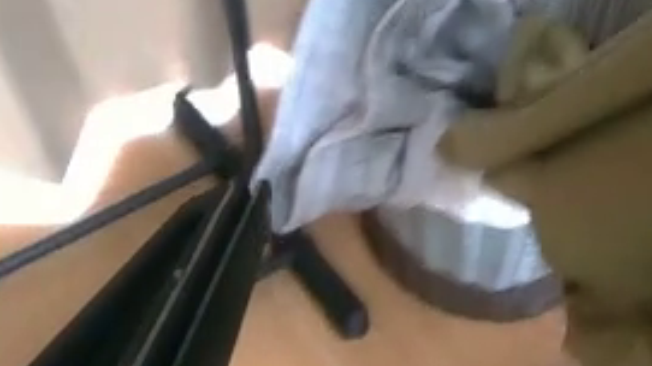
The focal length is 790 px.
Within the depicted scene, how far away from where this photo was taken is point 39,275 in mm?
958

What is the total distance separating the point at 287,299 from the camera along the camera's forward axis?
0.932 metres

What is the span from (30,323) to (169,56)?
1.146 ft

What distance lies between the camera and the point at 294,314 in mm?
921

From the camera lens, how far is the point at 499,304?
32.88 inches

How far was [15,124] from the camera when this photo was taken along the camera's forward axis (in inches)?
37.09

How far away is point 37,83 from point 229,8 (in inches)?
11.44

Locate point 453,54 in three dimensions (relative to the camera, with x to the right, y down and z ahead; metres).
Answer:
(0.084, -0.084, 0.508)

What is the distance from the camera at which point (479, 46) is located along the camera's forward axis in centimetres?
51.3

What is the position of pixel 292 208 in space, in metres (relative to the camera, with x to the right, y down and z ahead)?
(-0.021, 0.019, 0.566)

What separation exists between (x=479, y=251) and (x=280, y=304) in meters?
0.304

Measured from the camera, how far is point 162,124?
106.8cm

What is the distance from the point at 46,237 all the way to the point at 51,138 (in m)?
0.114

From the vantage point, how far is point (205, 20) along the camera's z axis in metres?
1.001

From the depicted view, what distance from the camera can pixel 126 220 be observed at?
100.1 centimetres

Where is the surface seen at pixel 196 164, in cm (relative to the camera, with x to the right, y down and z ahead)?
(-15.4, -2.1, 102.9)
